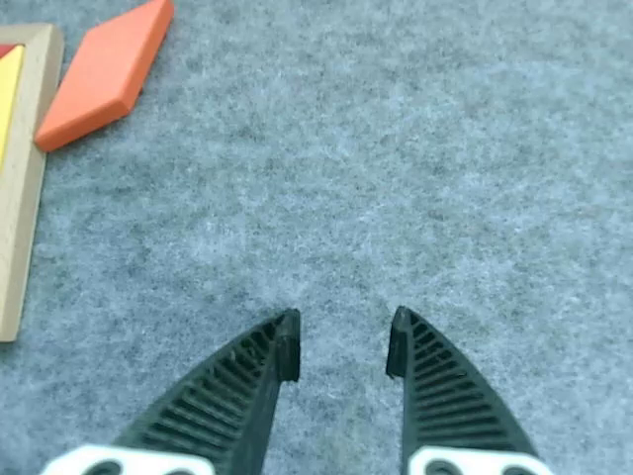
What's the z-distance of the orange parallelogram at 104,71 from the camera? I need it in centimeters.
16.5 cm.
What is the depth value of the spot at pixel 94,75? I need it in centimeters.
16.5 cm.
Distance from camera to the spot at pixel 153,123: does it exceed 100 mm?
Yes.
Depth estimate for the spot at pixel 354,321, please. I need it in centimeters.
14.6 cm.
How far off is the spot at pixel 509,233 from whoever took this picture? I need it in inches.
5.9 in.
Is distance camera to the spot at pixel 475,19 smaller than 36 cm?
Yes.
